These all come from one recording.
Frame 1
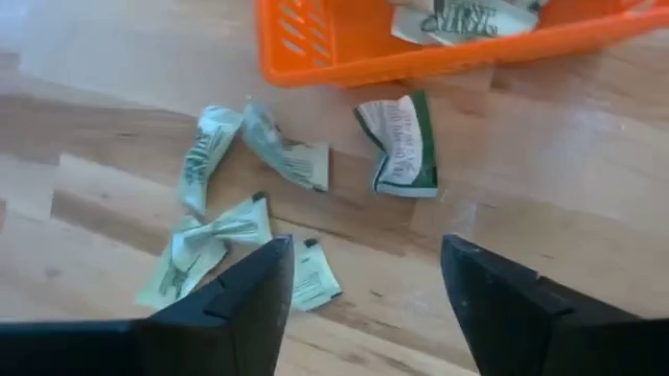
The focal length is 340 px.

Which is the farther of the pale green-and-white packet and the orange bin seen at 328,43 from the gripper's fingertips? The orange bin
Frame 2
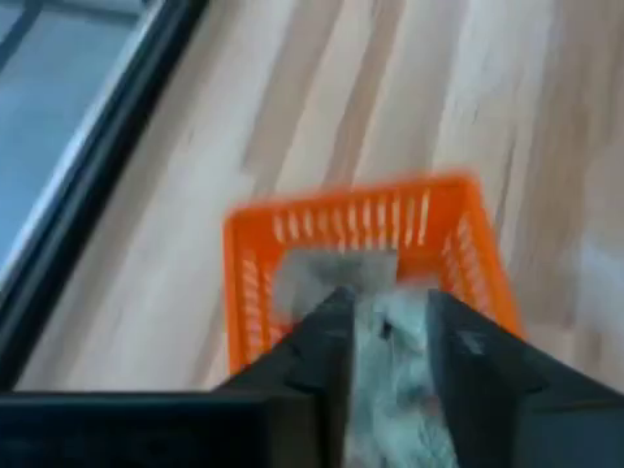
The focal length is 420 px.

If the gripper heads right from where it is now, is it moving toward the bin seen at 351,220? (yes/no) No
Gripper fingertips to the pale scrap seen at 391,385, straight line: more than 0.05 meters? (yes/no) Yes
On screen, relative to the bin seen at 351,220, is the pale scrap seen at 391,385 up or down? Down
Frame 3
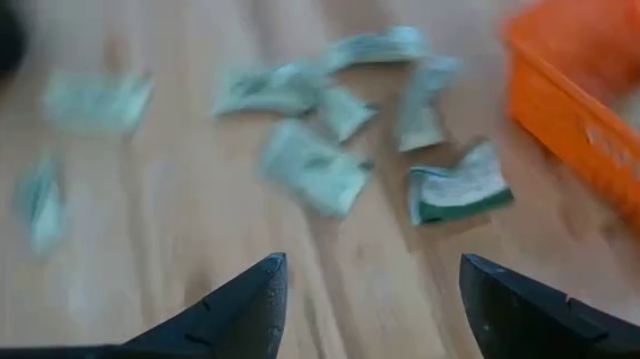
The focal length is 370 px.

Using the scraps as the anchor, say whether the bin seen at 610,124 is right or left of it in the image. Right
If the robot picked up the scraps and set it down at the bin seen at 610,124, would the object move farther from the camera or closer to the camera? Closer
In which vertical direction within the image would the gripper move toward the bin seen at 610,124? Up
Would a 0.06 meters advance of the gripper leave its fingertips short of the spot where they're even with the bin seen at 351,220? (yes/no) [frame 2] Yes
